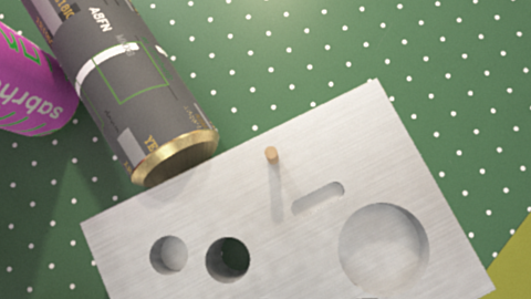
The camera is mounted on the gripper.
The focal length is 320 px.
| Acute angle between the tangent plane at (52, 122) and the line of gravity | 0° |
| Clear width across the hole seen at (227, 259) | 0.9 inches |
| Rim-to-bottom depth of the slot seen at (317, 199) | 0.2 inches |
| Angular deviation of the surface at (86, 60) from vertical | 75° |
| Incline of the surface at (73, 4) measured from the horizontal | 6° |
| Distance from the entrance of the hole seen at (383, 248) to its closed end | 0.5 inches |
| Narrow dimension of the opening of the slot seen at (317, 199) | 0.4 inches |
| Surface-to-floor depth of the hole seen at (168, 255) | 0.6 inches |
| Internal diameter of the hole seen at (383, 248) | 1.8 inches |
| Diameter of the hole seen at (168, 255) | 0.8 inches |
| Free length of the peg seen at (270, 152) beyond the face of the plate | 0.7 inches |
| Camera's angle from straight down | 12° |
